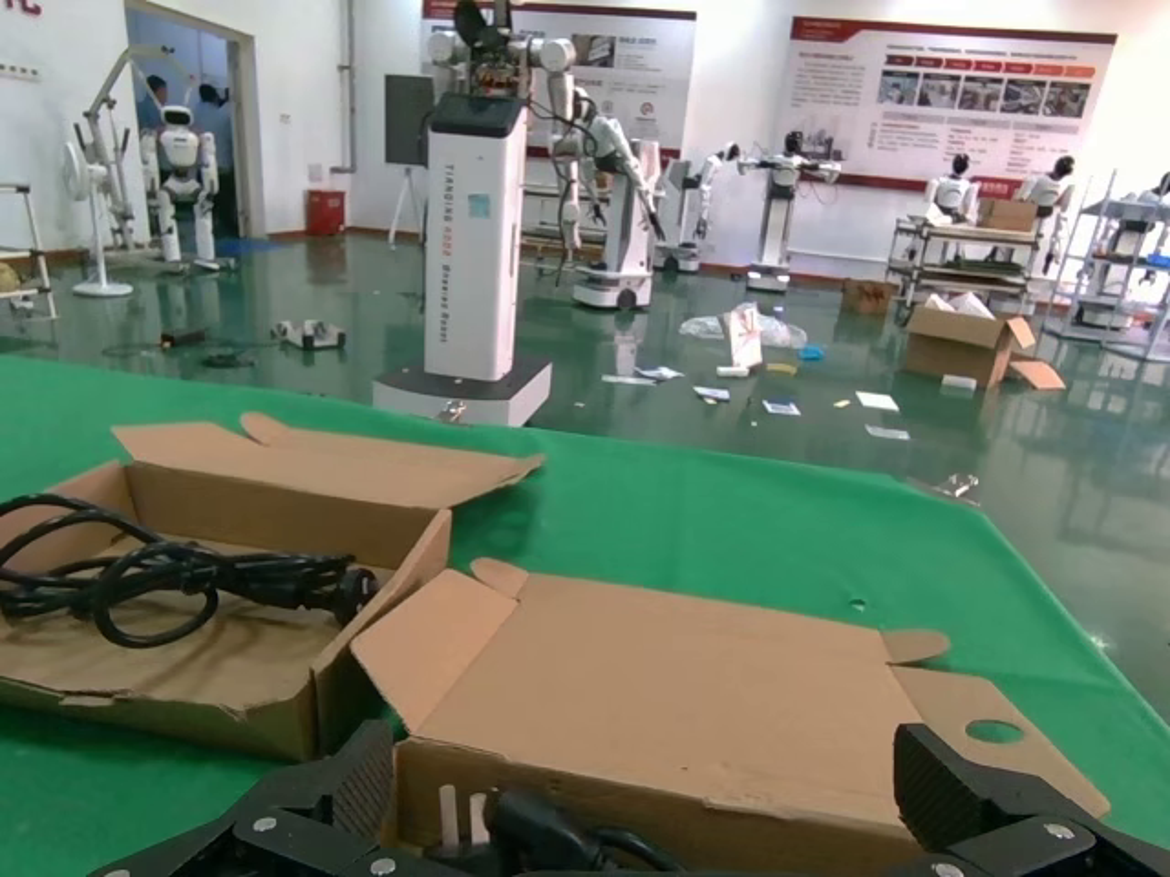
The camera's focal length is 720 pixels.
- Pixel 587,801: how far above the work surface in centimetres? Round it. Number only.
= 4
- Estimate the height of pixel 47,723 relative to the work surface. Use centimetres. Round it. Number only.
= 0
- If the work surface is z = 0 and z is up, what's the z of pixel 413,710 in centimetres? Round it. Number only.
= 5
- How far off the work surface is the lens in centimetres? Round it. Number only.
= 27
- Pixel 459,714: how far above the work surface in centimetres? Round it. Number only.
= 5
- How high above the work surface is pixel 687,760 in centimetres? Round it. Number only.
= 4
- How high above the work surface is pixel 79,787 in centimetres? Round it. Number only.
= 0
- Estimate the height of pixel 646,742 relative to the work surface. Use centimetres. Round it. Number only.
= 4
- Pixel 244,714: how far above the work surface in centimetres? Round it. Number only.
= 4
